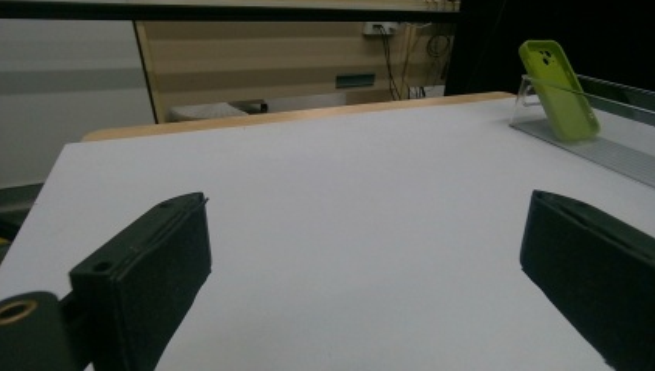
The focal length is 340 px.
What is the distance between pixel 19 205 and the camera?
50.02 inches

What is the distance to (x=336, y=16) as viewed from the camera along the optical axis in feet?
3.718

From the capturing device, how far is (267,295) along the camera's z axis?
21.0 cm

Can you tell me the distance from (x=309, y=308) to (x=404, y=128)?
33.0 cm

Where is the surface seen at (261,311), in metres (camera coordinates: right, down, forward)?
(-0.039, 0.074, 0.199)

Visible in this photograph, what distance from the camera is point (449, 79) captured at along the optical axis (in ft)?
5.467

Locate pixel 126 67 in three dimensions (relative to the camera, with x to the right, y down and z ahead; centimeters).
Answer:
(-73.0, -42.8, 121.4)

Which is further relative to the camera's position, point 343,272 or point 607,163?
point 607,163

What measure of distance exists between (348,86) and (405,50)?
338mm

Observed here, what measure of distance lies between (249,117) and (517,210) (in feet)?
1.307

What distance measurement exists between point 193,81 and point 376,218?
50.98 inches

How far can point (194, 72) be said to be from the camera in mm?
1334

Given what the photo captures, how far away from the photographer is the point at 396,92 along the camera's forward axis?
5.779ft

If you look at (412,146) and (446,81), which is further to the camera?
(446,81)

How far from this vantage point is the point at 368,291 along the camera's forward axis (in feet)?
0.710

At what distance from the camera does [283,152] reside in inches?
15.16

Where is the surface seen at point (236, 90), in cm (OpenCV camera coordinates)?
(-38.8, -40.5, 143.8)

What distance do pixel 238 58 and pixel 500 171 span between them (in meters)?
1.249

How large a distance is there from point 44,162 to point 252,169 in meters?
1.338

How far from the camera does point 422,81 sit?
179.2cm

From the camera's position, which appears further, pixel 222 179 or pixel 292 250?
pixel 222 179

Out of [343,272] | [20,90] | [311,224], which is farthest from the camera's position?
[20,90]

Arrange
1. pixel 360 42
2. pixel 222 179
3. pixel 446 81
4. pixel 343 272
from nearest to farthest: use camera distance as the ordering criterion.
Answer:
pixel 343 272 < pixel 222 179 < pixel 360 42 < pixel 446 81
